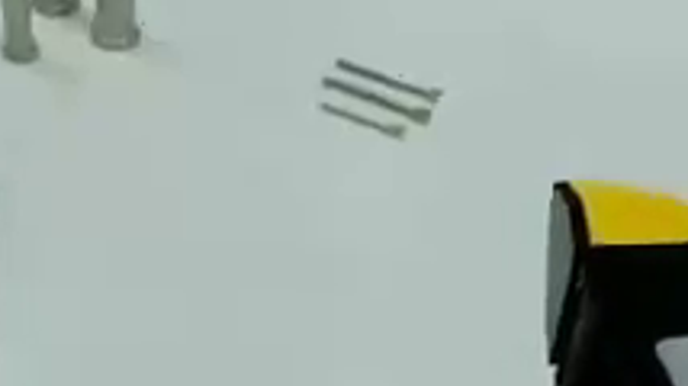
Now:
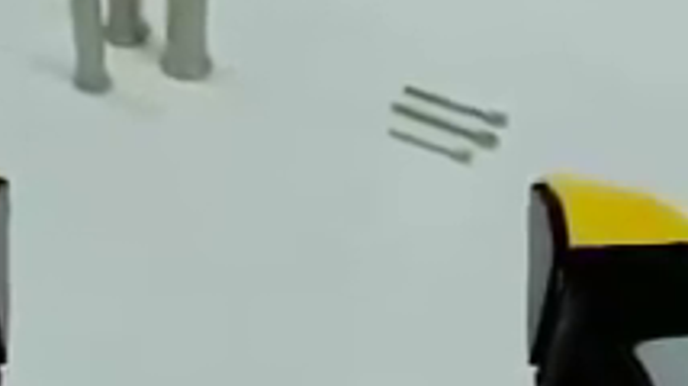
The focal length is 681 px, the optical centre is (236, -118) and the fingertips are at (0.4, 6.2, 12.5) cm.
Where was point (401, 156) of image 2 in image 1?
[335, 131]
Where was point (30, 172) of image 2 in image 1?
out of view
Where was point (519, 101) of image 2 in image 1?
[456, 77]
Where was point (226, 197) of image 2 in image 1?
[154, 169]
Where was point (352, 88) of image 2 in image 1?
[285, 61]
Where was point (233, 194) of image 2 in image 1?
[160, 166]
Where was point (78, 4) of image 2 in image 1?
out of view
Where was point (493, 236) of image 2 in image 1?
[431, 215]
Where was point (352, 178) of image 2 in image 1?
[286, 154]
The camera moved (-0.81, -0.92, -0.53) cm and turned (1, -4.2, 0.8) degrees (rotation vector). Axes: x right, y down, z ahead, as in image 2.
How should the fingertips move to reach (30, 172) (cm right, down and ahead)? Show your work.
In image 1: out of view, so can't triangulate
Depth ≈ 25.2 cm
Right of the camera ≈ -8.5 cm
Down from the camera ≈ 11.9 cm
Offset = (right, down, depth) − fingertips = (-8.5, 11.9, 25.2) − (0.4, 6.2, 12.5) = (-8.9, 5.7, 12.7) cm
If I closed now, would that point be between the fingertips? no
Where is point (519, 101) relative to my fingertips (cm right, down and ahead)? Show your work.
In image 1: (456, 77)
Lens distortion: too large to triangulate
Depth ≈ 30.6 cm
Right of the camera ≈ 14.1 cm
Down from the camera ≈ 10.9 cm
Offset = (right, down, depth) − fingertips = (14.1, 10.9, 30.6) − (0.4, 6.2, 12.5) = (13.7, 4.7, 18.1) cm
If I closed now, would that point be between the fingertips? no
